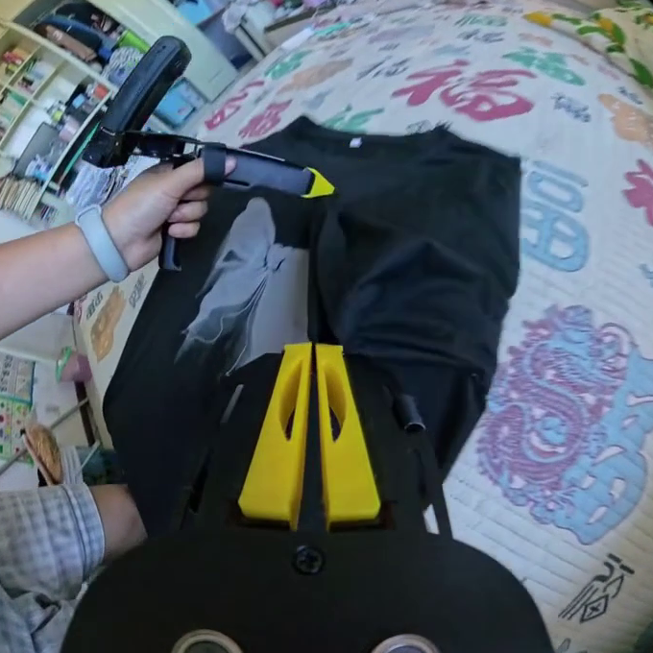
Work out how far the point at (267, 302) is from the camera's viewpoint. (Unit: inches) Tell me briefly.
Relative to the camera, the point at (267, 302) sits at a depth of 10.5 inches.
What distance separates the point at (540, 223) from the camera? (Unit: inches) Tell me briefly.
The point at (540, 223) is at a depth of 7.1 inches.
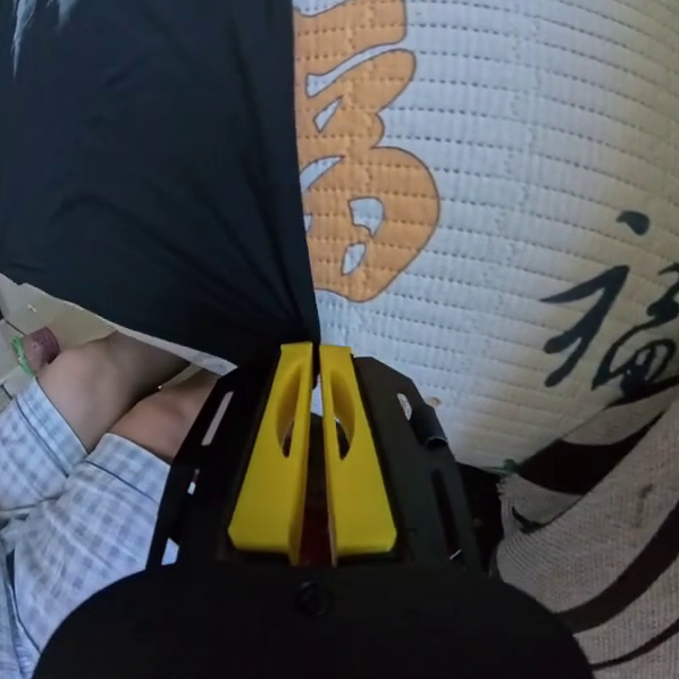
Work out how far the point at (554, 511) is from the camera's viewpoint. (Unit: inches) Tell me briefly.
Relative to the camera, the point at (554, 511) sits at a depth of 5.9 inches.
What distance separates the point at (453, 369) from the camera? (Unit: inches) Tell me briefly.
The point at (453, 369) is at a depth of 6.5 inches.
